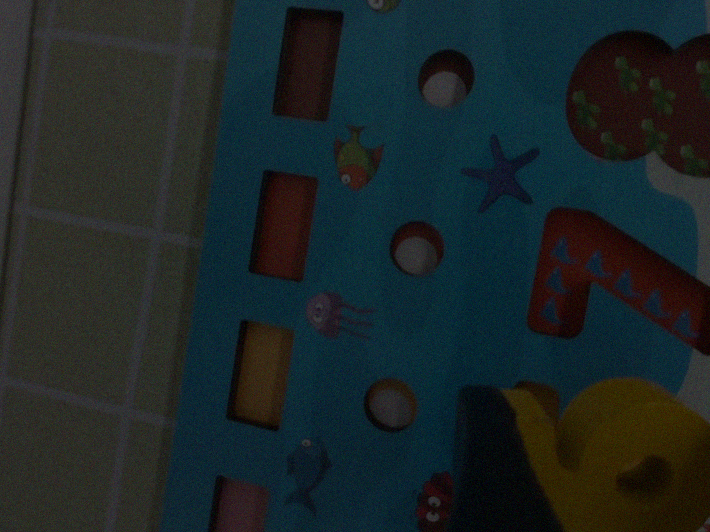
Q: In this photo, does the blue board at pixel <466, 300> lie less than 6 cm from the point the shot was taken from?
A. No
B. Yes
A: A.
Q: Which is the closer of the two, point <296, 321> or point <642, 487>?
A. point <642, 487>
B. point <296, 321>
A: A.
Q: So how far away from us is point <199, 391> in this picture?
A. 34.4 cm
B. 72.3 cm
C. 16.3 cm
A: C.
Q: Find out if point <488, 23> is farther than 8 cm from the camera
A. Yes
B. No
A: A.
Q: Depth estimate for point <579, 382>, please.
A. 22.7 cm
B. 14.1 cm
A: B.
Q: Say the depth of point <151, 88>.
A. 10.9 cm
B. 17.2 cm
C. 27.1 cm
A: B.
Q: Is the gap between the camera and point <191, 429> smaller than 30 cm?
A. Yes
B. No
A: A.
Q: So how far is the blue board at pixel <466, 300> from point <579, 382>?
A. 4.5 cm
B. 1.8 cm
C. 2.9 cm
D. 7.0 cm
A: C.
